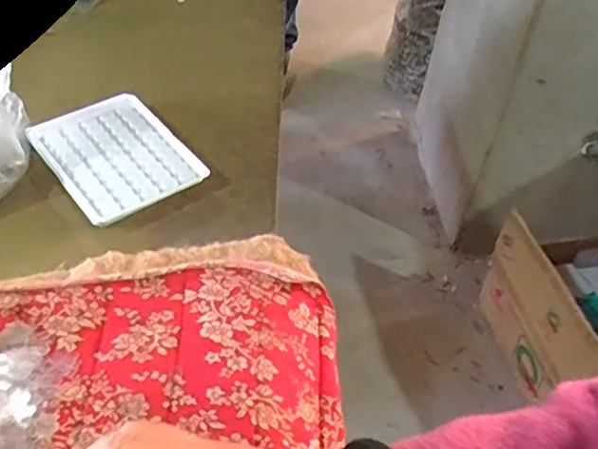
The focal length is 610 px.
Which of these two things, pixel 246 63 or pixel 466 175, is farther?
pixel 466 175

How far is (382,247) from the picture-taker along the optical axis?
1.382m

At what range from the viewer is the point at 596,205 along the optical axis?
4.174 ft

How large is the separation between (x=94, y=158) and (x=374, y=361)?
0.845 metres

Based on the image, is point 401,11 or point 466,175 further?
point 401,11

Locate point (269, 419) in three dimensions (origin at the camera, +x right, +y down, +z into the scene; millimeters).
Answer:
(-17, 113, 354)

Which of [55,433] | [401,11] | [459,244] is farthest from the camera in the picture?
[401,11]

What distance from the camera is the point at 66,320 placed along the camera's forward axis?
38.6cm

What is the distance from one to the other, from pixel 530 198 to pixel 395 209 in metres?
0.326

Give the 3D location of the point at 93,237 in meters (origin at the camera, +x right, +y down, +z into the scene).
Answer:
(-0.150, 0.009, 0.449)

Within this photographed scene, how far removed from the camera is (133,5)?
691mm

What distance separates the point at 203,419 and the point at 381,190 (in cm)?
123.8

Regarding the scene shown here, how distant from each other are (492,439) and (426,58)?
1.565 m

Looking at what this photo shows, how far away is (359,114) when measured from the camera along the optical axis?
173.8 centimetres

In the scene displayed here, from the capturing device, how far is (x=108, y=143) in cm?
50.3

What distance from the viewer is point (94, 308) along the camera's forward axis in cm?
39.4

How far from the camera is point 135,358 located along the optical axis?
376 millimetres

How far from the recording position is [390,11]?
84.09 inches

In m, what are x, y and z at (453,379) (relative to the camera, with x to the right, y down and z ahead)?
(0.296, 0.295, 1.172)

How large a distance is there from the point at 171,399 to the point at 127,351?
0.044 meters

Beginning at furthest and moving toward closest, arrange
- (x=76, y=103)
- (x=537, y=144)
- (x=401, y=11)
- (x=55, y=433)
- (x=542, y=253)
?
(x=401, y=11) → (x=537, y=144) → (x=542, y=253) → (x=76, y=103) → (x=55, y=433)

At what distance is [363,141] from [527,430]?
142.9 cm

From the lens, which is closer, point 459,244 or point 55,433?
point 55,433
